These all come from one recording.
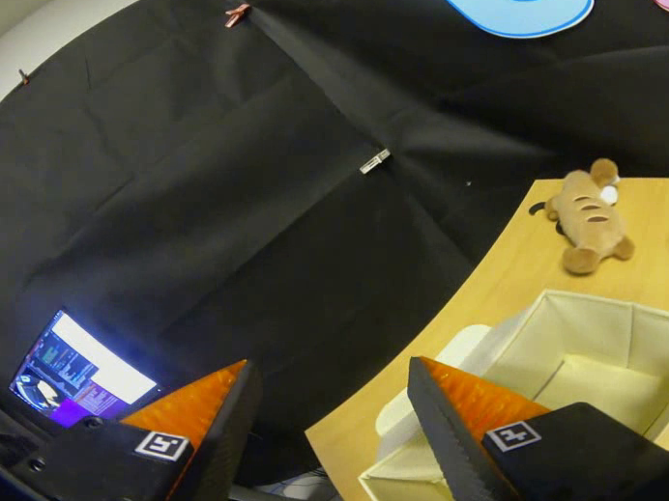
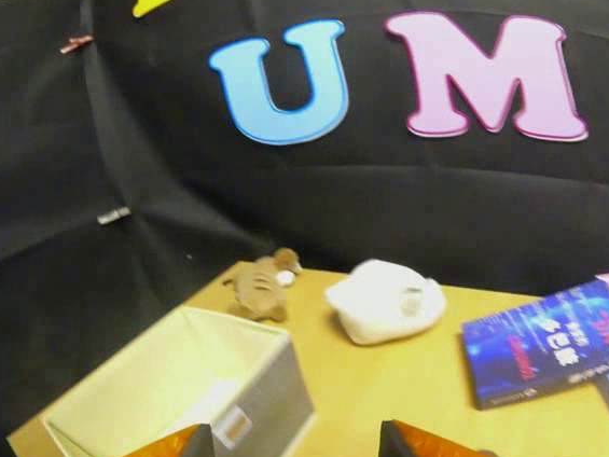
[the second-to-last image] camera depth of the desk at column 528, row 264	0.494 m
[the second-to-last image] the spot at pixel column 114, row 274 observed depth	0.731 m
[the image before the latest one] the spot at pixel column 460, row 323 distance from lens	0.507 m
